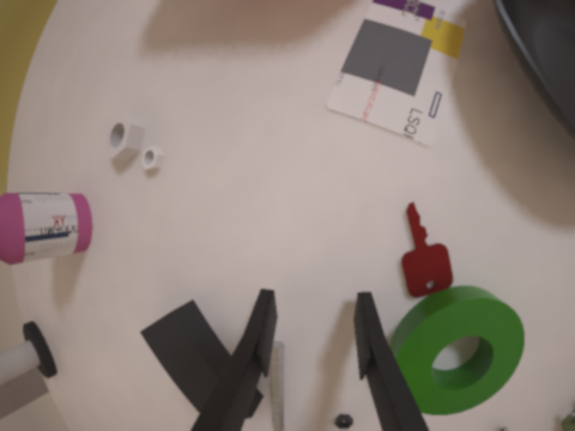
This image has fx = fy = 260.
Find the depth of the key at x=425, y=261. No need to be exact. 10 cm.
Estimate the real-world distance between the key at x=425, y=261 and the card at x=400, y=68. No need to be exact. 9 cm.
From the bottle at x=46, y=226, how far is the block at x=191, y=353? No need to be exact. 13 cm.
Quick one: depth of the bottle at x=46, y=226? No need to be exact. 13 cm.
